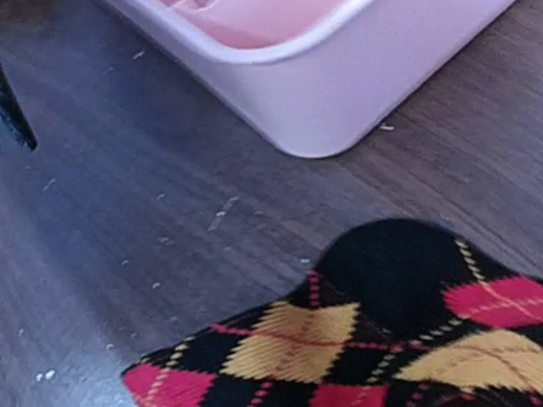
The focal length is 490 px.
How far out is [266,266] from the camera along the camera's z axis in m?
0.201

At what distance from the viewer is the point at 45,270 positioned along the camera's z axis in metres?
0.237

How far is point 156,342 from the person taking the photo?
201 mm

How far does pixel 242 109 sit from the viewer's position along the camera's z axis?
213 millimetres

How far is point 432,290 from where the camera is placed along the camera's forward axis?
170 mm

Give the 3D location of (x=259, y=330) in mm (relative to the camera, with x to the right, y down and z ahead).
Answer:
(-4, 43, 161)

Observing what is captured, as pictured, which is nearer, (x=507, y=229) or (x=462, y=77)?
(x=507, y=229)

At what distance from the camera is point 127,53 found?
0.288 m

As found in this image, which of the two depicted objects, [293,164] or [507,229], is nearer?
[507,229]

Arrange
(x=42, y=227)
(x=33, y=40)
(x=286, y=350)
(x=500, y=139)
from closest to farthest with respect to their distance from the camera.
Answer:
(x=286, y=350)
(x=500, y=139)
(x=42, y=227)
(x=33, y=40)

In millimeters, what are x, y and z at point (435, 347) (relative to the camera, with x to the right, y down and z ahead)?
(57, 48, 155)

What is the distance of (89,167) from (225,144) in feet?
0.268

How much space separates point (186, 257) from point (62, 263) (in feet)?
0.243

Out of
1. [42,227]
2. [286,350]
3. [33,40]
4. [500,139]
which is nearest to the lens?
[286,350]

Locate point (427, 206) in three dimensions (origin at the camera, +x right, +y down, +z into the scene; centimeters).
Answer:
(6.4, 0.0, 19.2)

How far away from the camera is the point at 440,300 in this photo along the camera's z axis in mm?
167

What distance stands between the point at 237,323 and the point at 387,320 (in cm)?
5.5

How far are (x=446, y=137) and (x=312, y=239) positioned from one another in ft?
0.243

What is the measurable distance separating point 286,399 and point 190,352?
0.125 ft

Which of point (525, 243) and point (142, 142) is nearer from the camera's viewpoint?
point (525, 243)

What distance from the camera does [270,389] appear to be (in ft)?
0.510

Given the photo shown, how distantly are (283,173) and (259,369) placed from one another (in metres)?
0.093

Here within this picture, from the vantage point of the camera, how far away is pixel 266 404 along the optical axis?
0.154m
